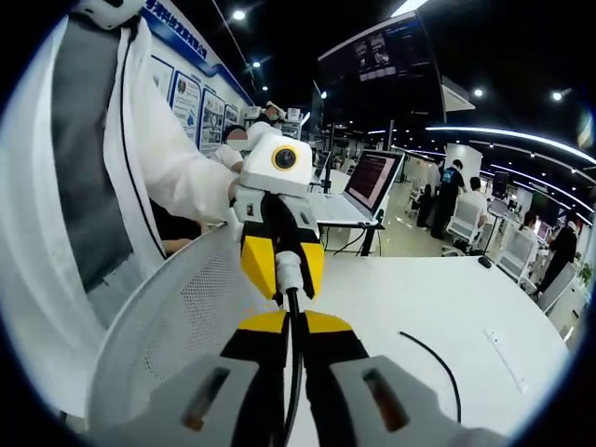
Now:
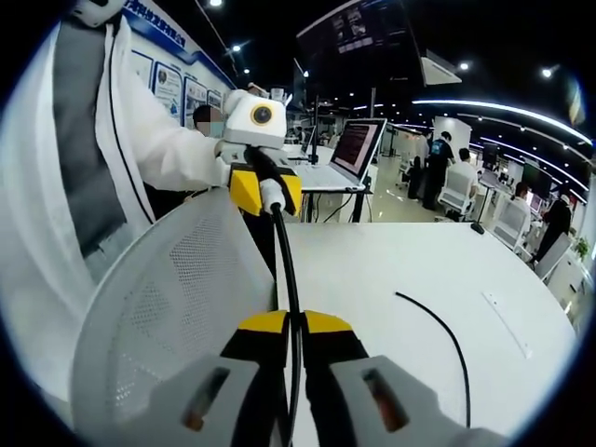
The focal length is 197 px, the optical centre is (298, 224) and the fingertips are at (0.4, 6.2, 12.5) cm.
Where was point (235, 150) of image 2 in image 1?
[251, 199]
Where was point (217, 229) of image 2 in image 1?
[228, 265]
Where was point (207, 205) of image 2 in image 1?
[219, 242]
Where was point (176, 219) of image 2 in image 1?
[188, 255]
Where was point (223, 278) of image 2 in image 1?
[232, 314]
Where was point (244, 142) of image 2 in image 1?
[262, 187]
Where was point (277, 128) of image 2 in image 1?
[300, 175]
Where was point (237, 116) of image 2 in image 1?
[257, 157]
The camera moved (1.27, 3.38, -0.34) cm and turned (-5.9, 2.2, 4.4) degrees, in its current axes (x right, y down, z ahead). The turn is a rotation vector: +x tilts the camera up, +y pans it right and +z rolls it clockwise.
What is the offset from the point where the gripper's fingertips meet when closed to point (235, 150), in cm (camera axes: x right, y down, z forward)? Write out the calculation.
In image 1: (251, 199)
Lens distortion: too large to triangulate
Estimated depth ≈ 20.6 cm
Right of the camera ≈ -7.3 cm
Down from the camera ≈ -8.4 cm
Offset = (right, down, depth) − fingertips = (-7.3, -8.4, 20.6) − (0.4, 6.2, 12.5) = (-7.7, -14.6, 8.1) cm
Between the fingers? no
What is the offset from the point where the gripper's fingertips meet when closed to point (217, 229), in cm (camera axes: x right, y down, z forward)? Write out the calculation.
In image 1: (228, 265)
Lens distortion: too large to triangulate
Estimated depth ≈ 28.4 cm
Right of the camera ≈ -12.5 cm
Down from the camera ≈ 0.9 cm
Offset = (right, down, depth) − fingertips = (-12.5, 0.9, 28.4) − (0.4, 6.2, 12.5) = (-12.9, -5.3, 15.9) cm
Between the fingers? no
